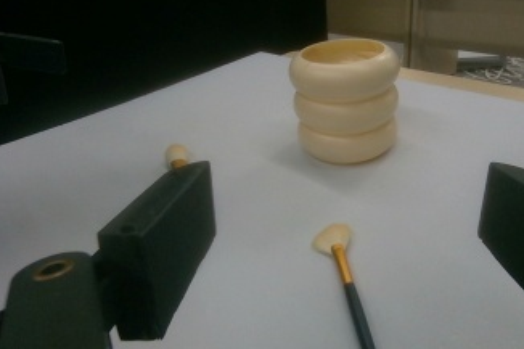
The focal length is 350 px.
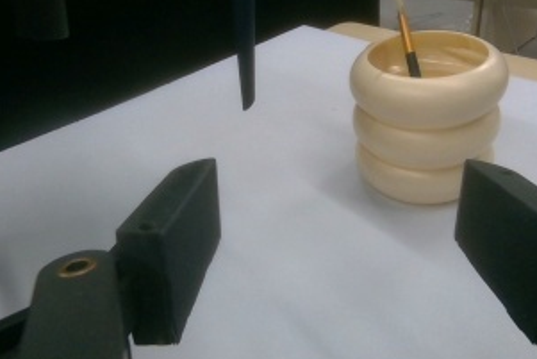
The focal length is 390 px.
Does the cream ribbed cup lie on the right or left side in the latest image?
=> right
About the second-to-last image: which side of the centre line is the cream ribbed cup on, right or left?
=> right
